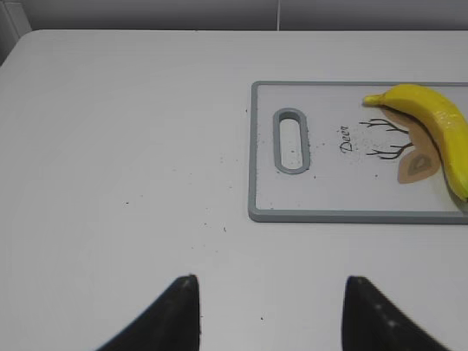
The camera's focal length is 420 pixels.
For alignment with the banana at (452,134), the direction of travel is right.
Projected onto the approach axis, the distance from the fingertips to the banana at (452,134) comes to 349 millimetres.
